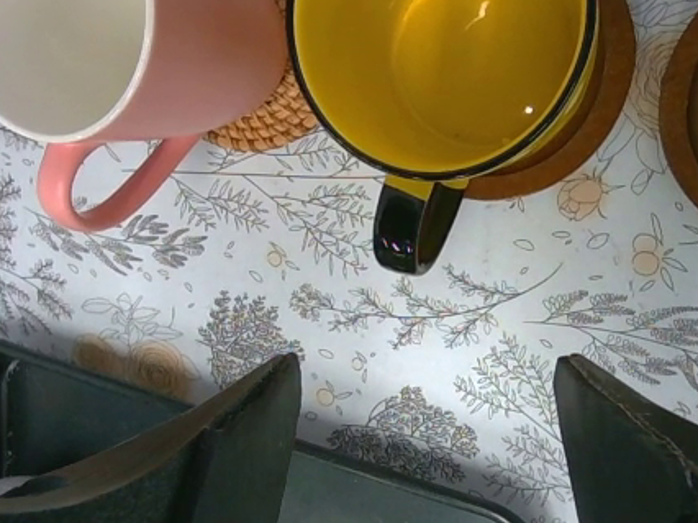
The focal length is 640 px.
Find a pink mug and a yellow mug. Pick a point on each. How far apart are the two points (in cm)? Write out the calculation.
Pink mug: at (99, 18), depth ≈ 23.8 cm
Yellow mug: at (444, 10), depth ≈ 25.3 cm
Gap across the image ≈ 13.0 cm
Depth gap = 25.3 − 23.8 = 1.5 cm
Total distance = √(gap across the image² + depth gap²) = √(13.0² + 1.5²) = 13.1 cm
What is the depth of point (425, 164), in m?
0.195
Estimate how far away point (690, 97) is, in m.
0.238
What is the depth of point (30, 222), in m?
0.344
